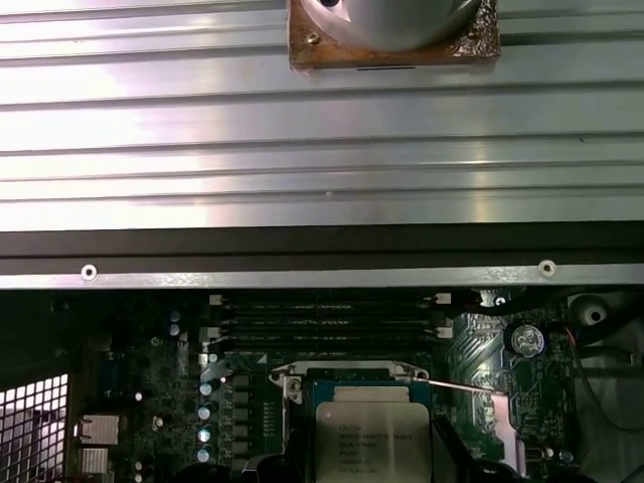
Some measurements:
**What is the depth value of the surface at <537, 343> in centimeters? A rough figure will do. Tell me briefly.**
It's about 25 cm away.

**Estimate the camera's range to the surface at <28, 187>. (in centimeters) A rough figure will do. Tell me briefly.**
That's 32 cm.

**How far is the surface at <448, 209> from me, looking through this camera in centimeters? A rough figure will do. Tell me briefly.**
Depth: 29 cm.

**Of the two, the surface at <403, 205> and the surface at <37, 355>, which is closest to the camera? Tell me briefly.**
It's the surface at <37, 355>.

